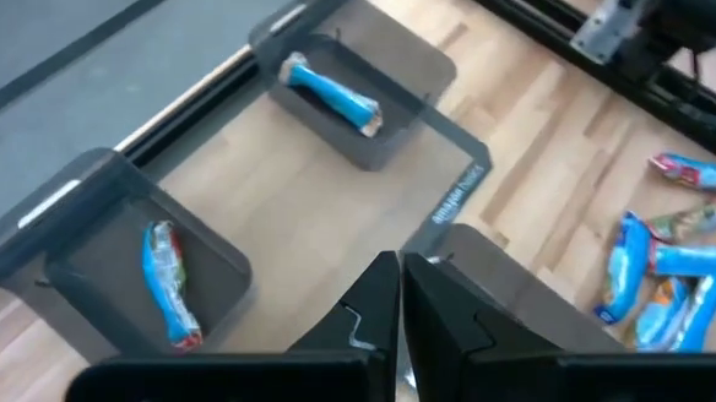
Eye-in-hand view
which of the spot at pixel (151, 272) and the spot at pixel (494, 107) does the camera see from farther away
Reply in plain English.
That's the spot at pixel (494, 107).
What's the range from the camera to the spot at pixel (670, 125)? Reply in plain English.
It's roughly 51.0 cm from the lens.
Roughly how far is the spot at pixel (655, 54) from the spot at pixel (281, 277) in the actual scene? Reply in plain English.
Best guess: 51.2 cm.
